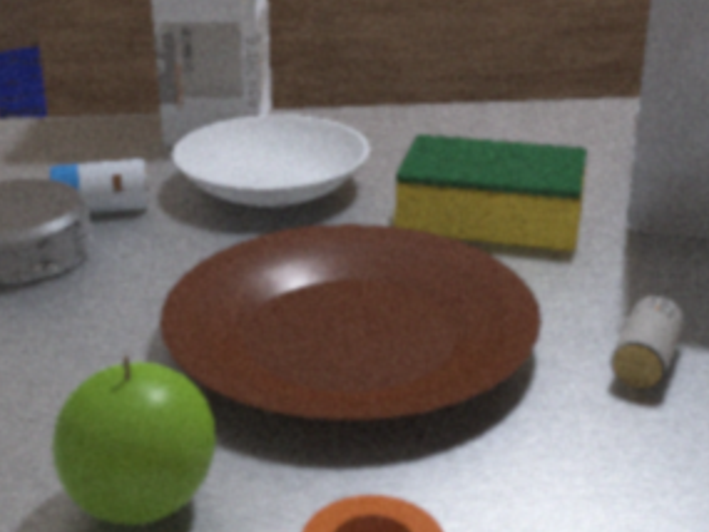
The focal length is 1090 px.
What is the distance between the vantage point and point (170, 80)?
798mm

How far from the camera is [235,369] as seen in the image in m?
0.534

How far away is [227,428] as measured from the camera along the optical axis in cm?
51.0

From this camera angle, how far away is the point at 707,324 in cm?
59.1

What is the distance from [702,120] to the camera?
627mm

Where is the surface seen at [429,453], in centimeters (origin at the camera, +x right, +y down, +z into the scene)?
(3.3, 8.3, 49.4)

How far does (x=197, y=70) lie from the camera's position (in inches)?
31.26

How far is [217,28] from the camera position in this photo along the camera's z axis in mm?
778

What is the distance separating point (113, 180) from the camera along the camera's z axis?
0.700 m

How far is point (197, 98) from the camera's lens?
804mm
